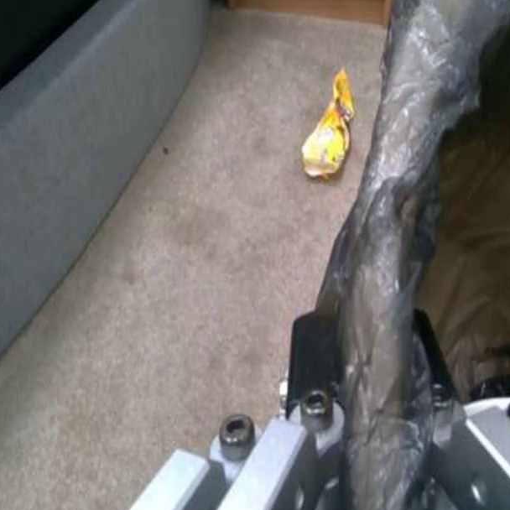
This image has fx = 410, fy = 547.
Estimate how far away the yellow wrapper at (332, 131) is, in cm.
71.3
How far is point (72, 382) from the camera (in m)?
0.505
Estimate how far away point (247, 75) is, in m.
0.830
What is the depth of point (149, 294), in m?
0.574
